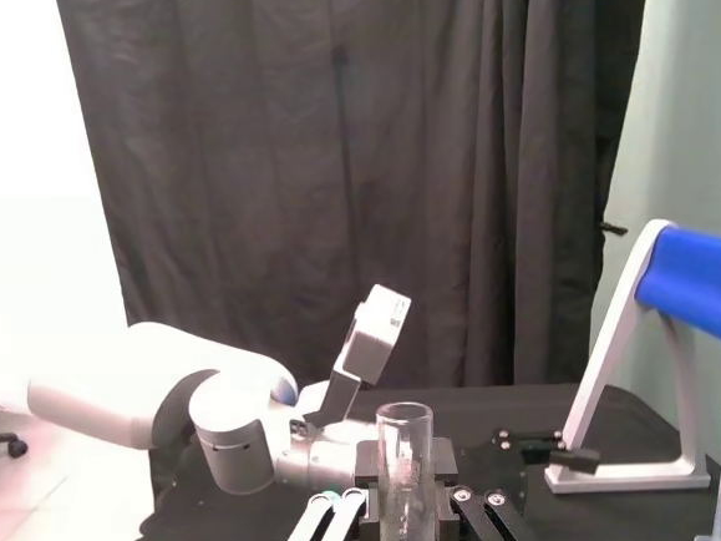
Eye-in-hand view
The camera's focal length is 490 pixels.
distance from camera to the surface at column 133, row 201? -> 127.1 centimetres.
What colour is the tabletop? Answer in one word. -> Black
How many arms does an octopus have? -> An octopus has eight arms.
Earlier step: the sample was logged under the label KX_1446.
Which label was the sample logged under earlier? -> KX_1446
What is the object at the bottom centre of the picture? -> It is a clear, open-topped glass cylinder, like a tube or vial.
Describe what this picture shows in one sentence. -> A white robot arm reaches in from the left over a dark table, with a clear glass cylinder between gripper fingers at the front, a white frame with a blue part on the right, and a dark curtain behind.
